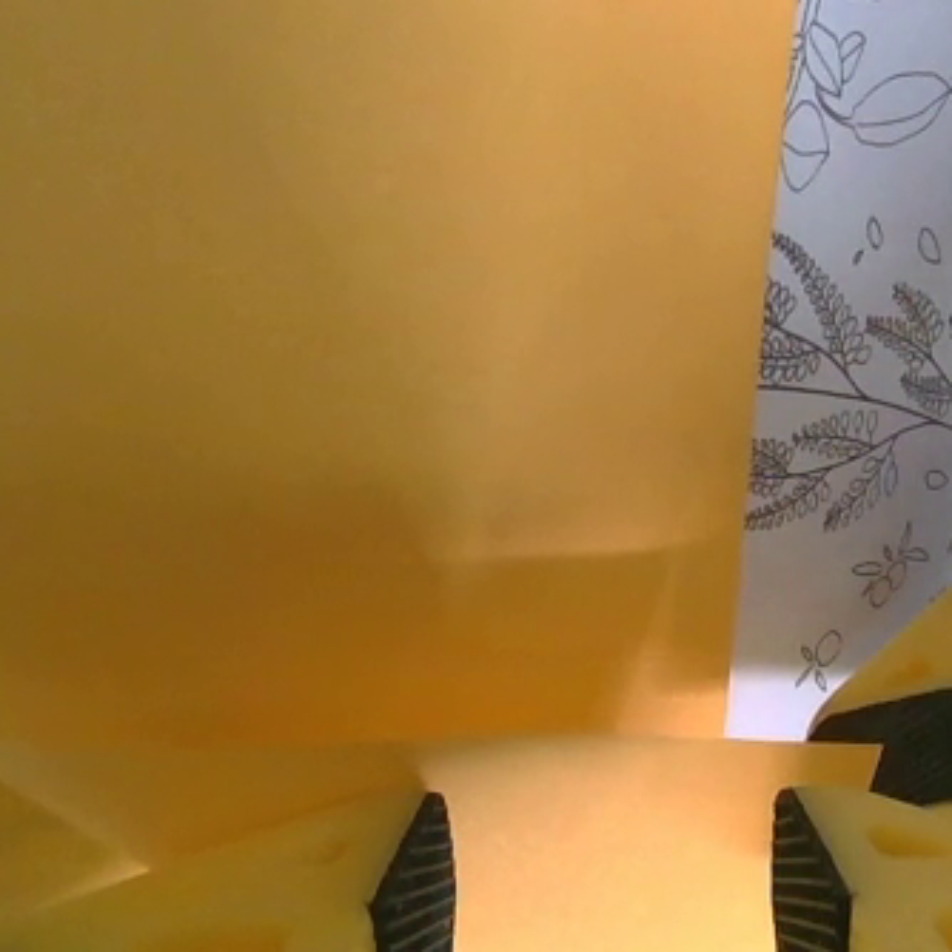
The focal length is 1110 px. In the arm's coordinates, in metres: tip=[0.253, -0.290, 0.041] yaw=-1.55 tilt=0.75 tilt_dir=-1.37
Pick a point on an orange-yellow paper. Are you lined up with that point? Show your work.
Orange-yellow paper: at (223, 158)
Where the gripper would land if it went straight down: (441, 714)
Gap right in the image ≈ -0.016 m
Gap up in the image ≈ 0.056 m
Image right, in the arm's axes = (cos(yaw), sin(yaw)) = (cos(-1.55), sin(-1.55)) = (0.021, -1.000)
Image up, in the arm's axes = (-sin(yaw), cos(yaw)) = (1.000, 0.021)
Move = gap right * image right + gap up * image up = -0.016 * (0.021, -1.000) + 0.056 * (1.000, 0.021) = (0.056, 0.017) m
Target = tip + move = (0.253, -0.290) + (0.056, 0.017) = (0.309, -0.273) m
Distance to move = sqrt(0.056^2 + 0.017^2) = 0.059 m
Lined up (within 0.02 m)? 0.059 >= 0.02, so no
